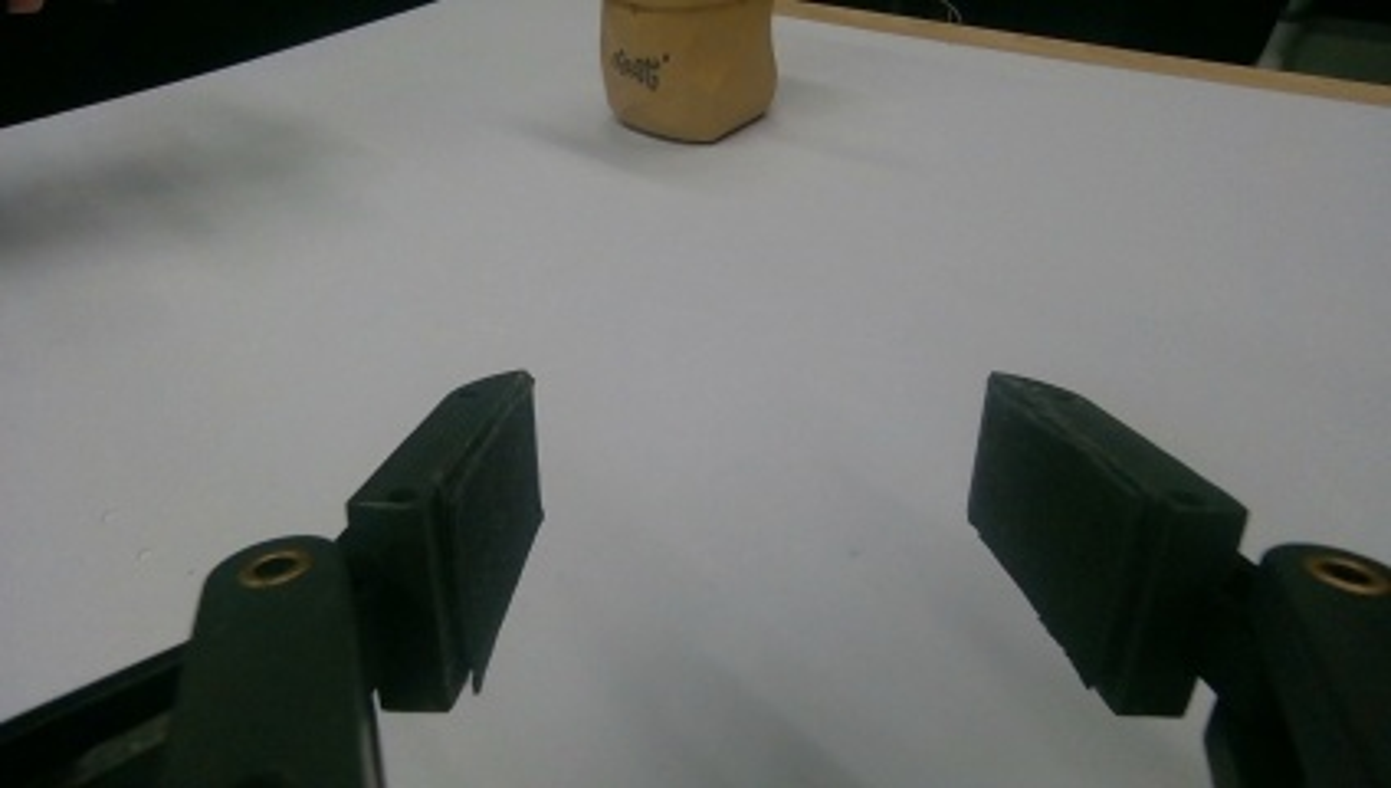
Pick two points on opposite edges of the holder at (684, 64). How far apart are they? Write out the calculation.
Real span ~ 7.9 cm
Opposite edges: (605, 72), (775, 72)
Apparent span = 775 - 605 = 170 px
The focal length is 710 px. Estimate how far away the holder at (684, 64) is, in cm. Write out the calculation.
Distance = focal length * real span / apparent span = 710 * 7.9 / 170 = 33.0 cm
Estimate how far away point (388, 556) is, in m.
0.07
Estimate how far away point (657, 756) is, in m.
0.13
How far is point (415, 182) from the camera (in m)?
0.33
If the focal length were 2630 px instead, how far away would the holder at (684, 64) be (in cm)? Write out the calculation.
Distance = focal length * real span / apparent span = 2630 * 7.9 / 170 = 122.2 cm
